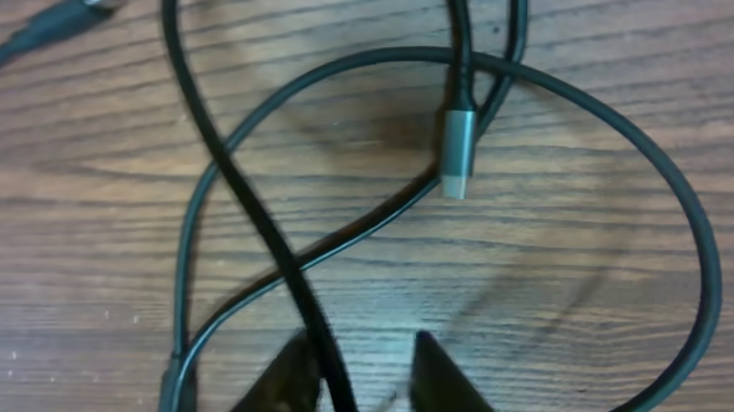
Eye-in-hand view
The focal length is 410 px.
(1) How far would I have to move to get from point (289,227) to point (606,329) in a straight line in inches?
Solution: ~5.0 in
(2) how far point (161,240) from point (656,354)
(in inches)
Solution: ~7.8 in
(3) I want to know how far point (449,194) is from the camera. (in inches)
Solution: ~5.5 in
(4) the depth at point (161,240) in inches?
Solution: ~6.3 in
